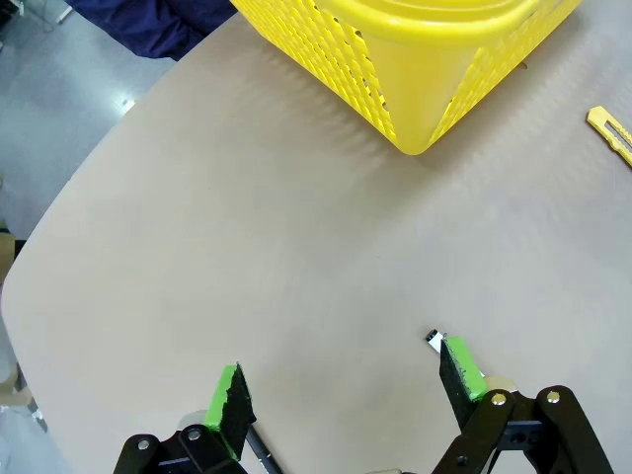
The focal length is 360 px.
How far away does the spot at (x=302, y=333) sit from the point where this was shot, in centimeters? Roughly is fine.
25

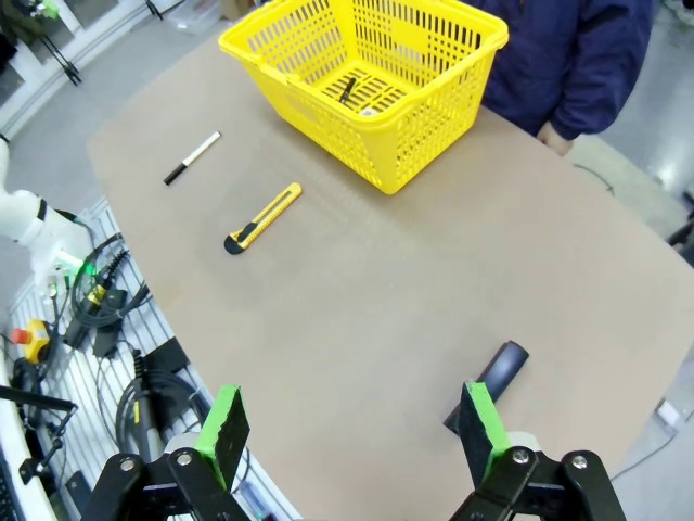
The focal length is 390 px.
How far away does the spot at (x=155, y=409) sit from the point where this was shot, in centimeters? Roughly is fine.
62

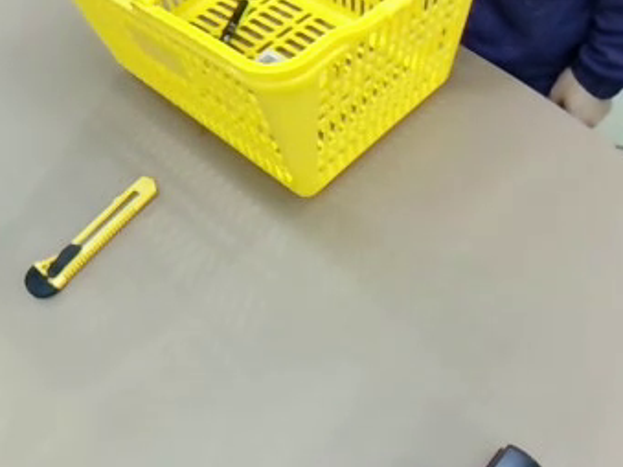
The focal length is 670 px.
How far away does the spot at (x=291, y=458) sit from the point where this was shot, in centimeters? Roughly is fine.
45

